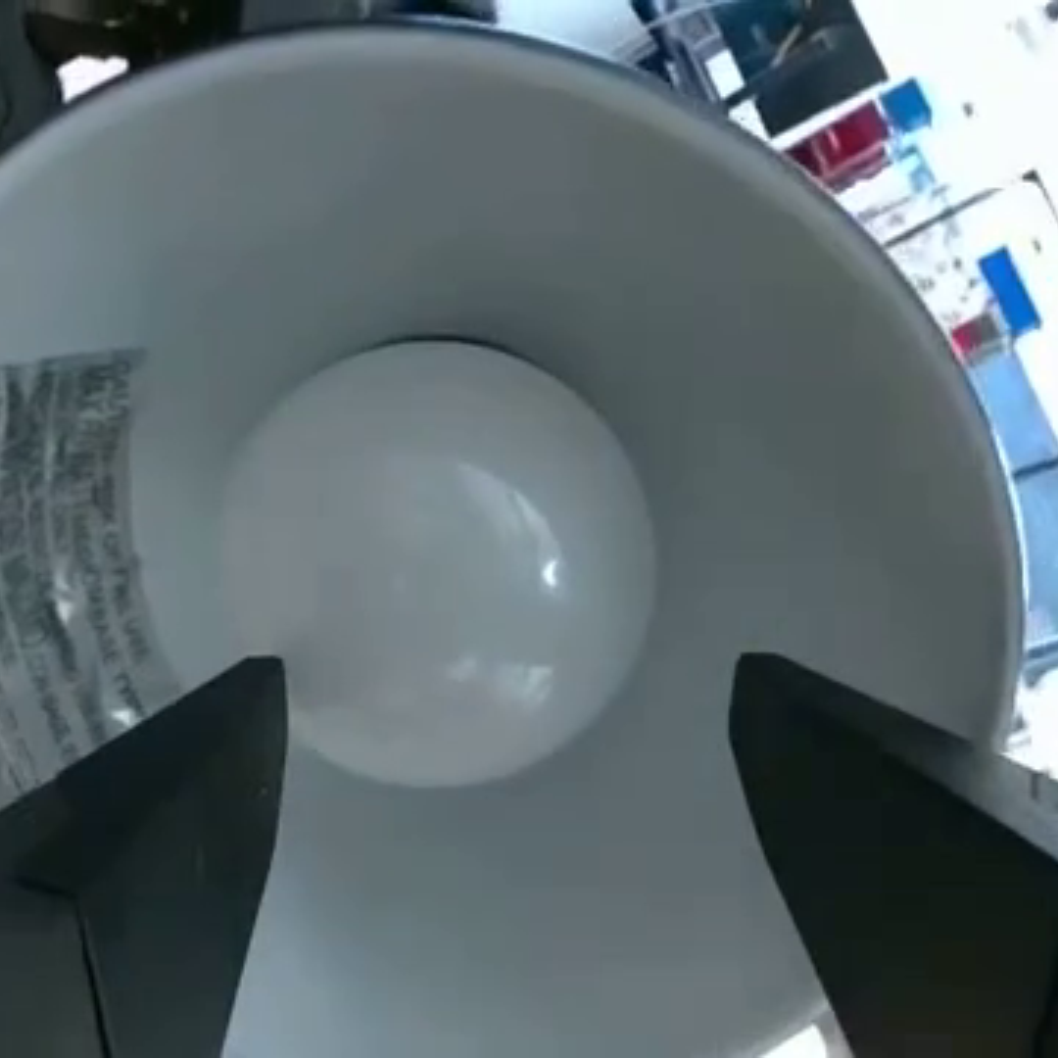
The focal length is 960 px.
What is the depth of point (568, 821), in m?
0.139
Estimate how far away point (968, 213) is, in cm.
312.2
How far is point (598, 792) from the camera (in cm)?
13.9
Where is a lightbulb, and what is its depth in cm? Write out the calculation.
Pixel: (436, 565)
Endpoints: (317, 371), (557, 748)
Apparent size = √((557 − 317)² + (748 − 371)²) = 447 px
Physical size ≈ 6.6 cm
Distance = focal length × physical size ÷ apparent size = 960 × 6.6 ÷ 447 = 14.2 cm
